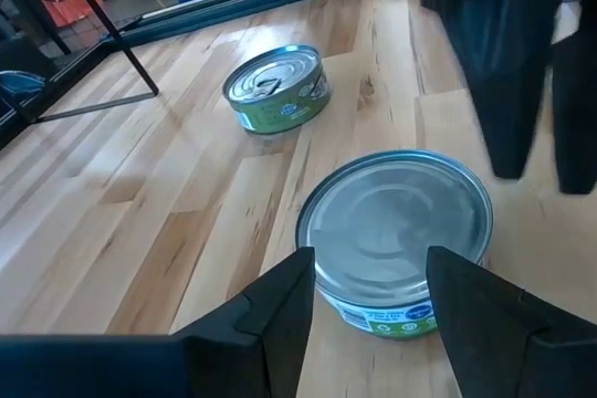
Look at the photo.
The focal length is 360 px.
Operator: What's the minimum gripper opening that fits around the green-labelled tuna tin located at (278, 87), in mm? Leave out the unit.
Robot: 75
